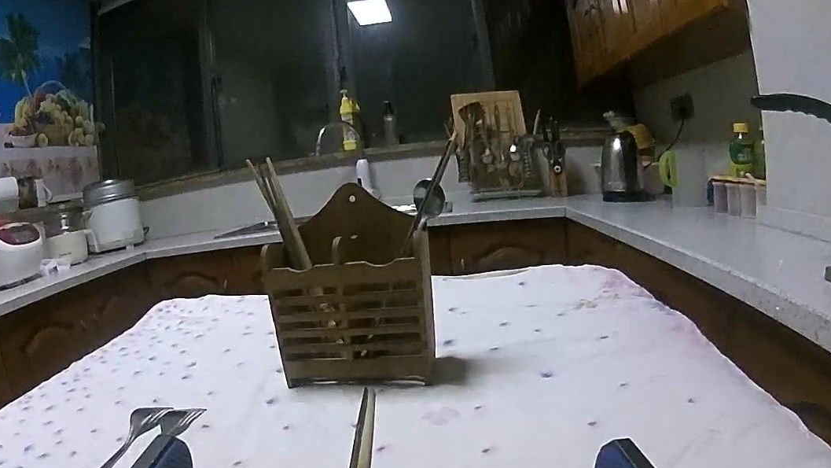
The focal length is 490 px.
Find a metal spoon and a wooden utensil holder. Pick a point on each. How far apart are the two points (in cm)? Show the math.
Metal spoon: pixel (145, 418), depth ≈ 40.4 cm
Wooden utensil holder: pixel (355, 315), depth ≈ 43.4 cm
Difference in the image plane ≈ 22.1 cm
Depth difference = 43.4 − 40.4 = 3.0 cm
Straight-line distance = √(difference in the image plane² + depth difference²) = √(22.1² + 3.0²) = 22.3 cm
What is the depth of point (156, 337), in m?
0.668
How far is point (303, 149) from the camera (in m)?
2.115
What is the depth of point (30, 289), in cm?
108.0
